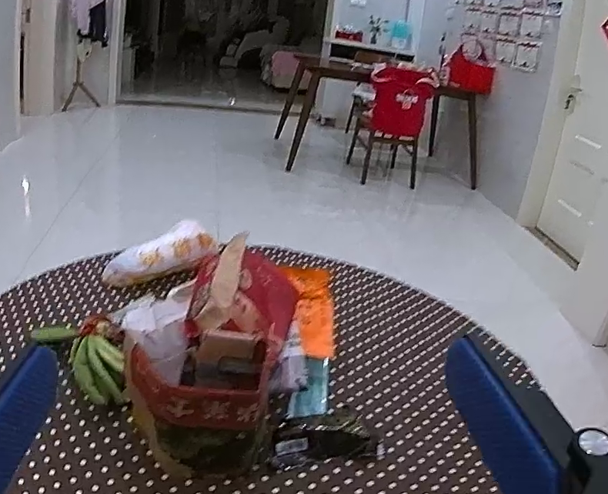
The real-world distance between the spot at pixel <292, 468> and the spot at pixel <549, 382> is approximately 159 cm.
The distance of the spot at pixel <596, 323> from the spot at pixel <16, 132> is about 388 cm.
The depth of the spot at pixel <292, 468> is 32 cm.
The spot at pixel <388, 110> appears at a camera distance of 300 cm.
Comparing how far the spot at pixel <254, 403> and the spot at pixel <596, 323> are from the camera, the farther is the spot at pixel <596, 323>.
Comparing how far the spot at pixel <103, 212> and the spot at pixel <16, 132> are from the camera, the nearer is the spot at pixel <103, 212>.
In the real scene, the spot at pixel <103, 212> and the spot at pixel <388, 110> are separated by 189 cm, point to point.
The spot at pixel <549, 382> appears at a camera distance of 156 cm.
